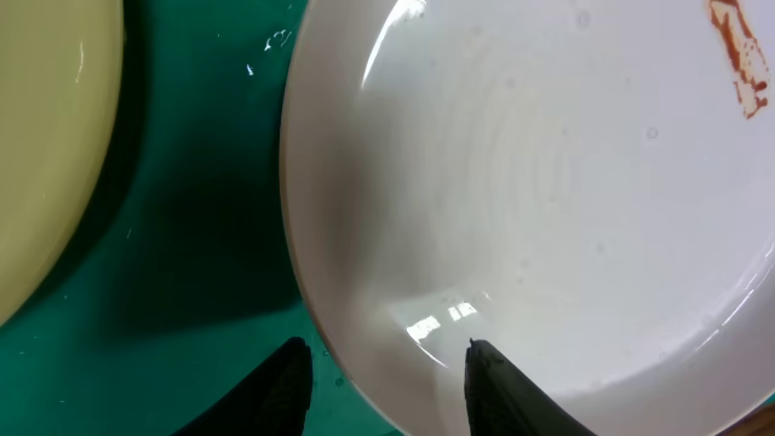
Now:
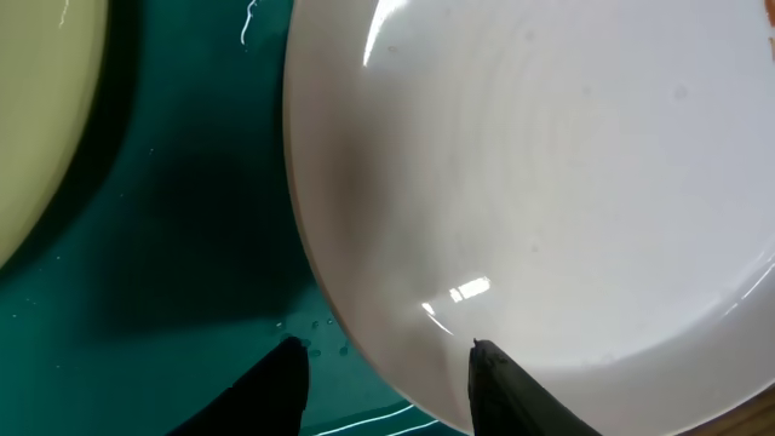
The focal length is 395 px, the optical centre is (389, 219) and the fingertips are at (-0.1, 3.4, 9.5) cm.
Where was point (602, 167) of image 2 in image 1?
[584, 200]
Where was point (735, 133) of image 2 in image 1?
[708, 171]
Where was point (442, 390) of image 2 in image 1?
[432, 420]
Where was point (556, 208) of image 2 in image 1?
[541, 235]
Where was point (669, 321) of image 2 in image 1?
[652, 347]
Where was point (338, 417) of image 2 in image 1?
out of view
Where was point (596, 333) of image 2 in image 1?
[582, 356]
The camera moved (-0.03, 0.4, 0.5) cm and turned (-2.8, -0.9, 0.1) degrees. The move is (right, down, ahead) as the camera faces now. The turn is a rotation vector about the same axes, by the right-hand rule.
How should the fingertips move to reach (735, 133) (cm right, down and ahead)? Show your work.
In image 1: (708, 171)
Lens distortion: small
Corrected for the turn = (708, 171) rotated by (2.8, 0.9, -0.1) degrees = (721, 150)
Shift in y = 150 - 133 = 17 px
Pixels from centre = 150 - 219 = -69 px
Depth = (focal length · move down - pixels from centre · move ahead) / shift = (395 · 0.4 - (-69) · 0.5) / 17 = (158 - (-34.5)) / 17 = 192.5 / 17 = 11.3 cm
Right of the camera ≈ 10.1 cm
Down from the camera ≈ -2.5 cm
Offset = (right, down, depth) - fingertips = (10.1, -2.5, 11.3) - (-0.1, 3.4, 9.5) = (10.2, -5.9, 1.8) cm
Would the fingertips close on that exact spot? no
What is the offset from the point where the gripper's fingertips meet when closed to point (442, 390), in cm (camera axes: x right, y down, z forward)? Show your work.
In image 1: (432, 420)
Lens distortion: small
Corrected for the turn = (432, 420) rotated by (2.8, 0.9, -0.1) degrees = (438, 397)
Shift in y = 397 - 390 = 7 px, too small to triangulate
Depth by eye ≈ 11.2 cm
Right of the camera = (x - centre x) · depth / focal length = (442 - 389) · 11.2 / 395 = 1.5 cm
Down from the camera = (y - centre y) · depth / focal length = (390 - 219) · 11.2 / 395 = 4.8 cm
Offset = (right, down, depth) - fingertips = (1.5, 4.8, 11.2) - (-0.1, 3.4, 9.5) = (1.6, 1.4, 1.7) cm
Would the fingertips close on that exact spot? no
